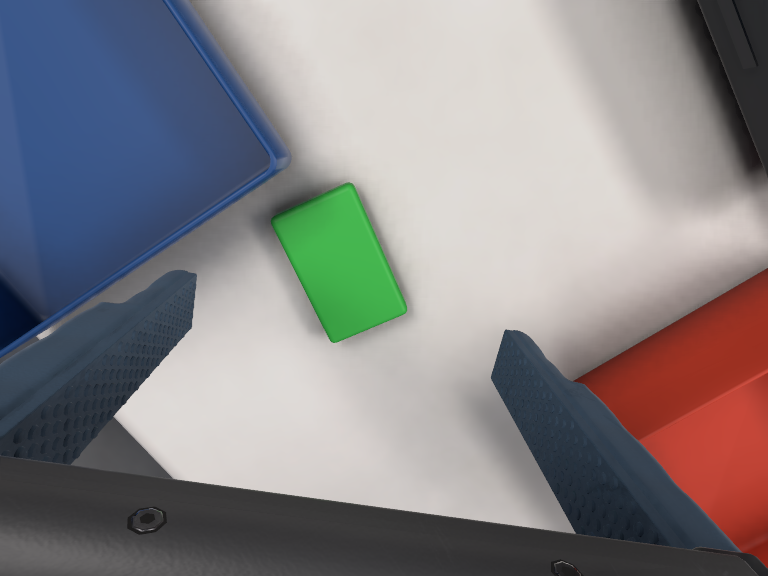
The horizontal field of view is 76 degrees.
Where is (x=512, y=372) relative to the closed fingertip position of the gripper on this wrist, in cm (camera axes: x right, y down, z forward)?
(6.4, 1.6, -1.4)

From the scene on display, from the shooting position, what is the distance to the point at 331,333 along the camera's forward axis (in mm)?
315

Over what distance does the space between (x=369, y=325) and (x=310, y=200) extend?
8.6 centimetres

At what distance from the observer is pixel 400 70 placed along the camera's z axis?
0.288 meters

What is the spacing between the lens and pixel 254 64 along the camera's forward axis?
284mm

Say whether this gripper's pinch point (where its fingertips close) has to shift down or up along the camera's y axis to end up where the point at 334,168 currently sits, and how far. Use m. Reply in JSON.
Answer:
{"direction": "up", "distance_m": 0.090}

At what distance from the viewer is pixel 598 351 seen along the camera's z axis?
348 mm

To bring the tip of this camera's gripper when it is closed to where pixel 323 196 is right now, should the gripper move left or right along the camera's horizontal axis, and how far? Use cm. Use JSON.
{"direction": "left", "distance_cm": 2.2}

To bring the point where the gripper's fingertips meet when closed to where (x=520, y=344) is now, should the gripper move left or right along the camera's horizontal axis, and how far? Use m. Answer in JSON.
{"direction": "right", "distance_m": 0.068}

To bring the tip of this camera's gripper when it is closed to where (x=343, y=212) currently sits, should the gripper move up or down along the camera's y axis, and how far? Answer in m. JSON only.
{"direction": "up", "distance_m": 0.062}

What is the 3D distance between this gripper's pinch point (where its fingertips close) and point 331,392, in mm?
153

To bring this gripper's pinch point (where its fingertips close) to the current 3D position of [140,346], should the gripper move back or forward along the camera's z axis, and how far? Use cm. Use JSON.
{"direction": "back", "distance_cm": 6.0}

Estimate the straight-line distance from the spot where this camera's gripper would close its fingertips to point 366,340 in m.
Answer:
0.131

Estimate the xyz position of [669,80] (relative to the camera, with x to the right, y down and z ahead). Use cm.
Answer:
(17.2, -12.5, 29.7)

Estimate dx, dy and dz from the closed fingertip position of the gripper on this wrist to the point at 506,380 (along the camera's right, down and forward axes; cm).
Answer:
(6.3, 2.0, -1.1)

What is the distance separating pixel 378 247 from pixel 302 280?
0.168 ft

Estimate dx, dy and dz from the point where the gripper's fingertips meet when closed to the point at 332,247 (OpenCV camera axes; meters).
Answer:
(-0.017, -0.041, 0.092)

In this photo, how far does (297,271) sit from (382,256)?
0.174 feet

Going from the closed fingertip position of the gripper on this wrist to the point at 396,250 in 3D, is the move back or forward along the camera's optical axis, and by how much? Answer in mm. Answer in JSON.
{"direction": "forward", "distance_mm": 113}

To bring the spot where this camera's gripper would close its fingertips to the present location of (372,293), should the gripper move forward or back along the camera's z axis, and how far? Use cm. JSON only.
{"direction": "forward", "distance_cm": 10.1}
